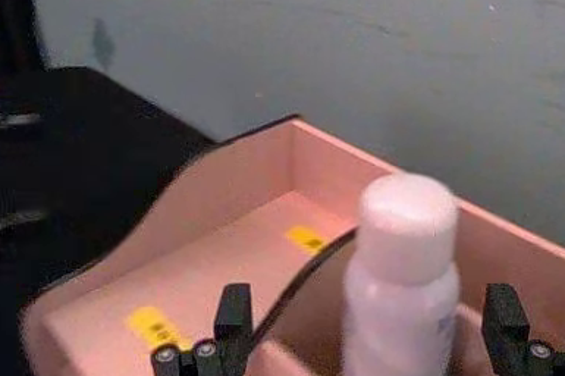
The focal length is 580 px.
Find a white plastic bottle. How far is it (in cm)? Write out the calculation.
Pixel: (401, 276)
Opposite edges: (346, 294), (459, 299)
Apparent size = sqrt((459 - 346)**2 + (299 - 294)**2) = 113 px
Physical size ~ 4.2 cm
Depth = focal length * physical size / apparent size = 580 * 4.2 / 113 = 21.6 cm
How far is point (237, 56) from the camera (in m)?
0.573
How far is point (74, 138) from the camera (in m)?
0.640
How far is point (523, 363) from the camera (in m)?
0.138
